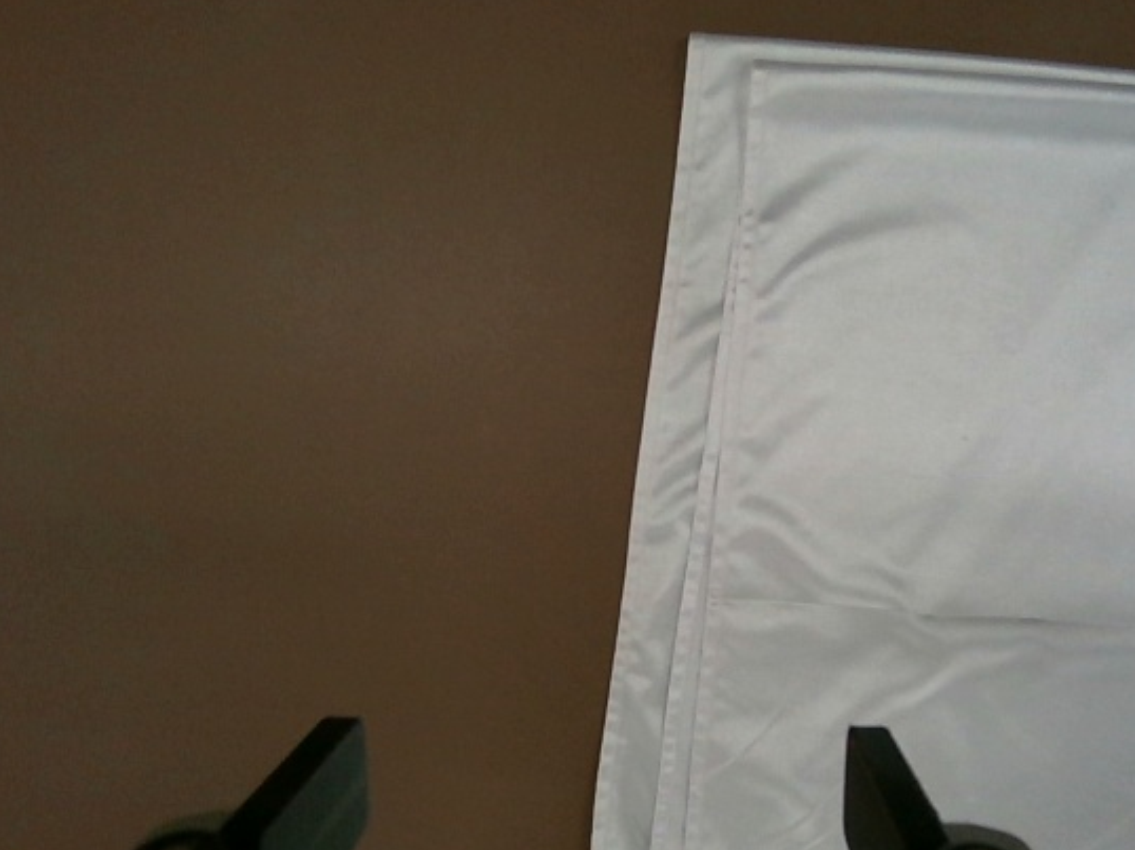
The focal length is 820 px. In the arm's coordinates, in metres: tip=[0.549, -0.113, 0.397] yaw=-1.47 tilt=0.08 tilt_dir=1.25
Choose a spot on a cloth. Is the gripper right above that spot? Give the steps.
Cloth: at (982, 465)
Going straight down, the gripper lands at: (685, 511)
Error right in the picture ≈ 0.199 m
Error up in the picture ≈ 0.029 m
Picture right, in the arm's axes = (cos(yaw), sin(yaw)) = (cos(-1.47), sin(-1.47)) = (0.101, -0.995)
Picture up, in the arm's axes = (-sin(yaw), cos(yaw)) = (0.995, 0.101)
Move = error right × picture right + error up × picture up = 0.199 × (0.101, -0.995) + 0.029 × (0.995, 0.101) = (0.049, -0.195) m
New position = tip + move = (0.549, -0.113) + (0.049, -0.195) = (0.598, -0.308) m
Length of the move = √(0.049² + (-0.195)²) = 0.201 m
Lined up (within 0.02 m)? 0.201 ≥ 0.02, so no
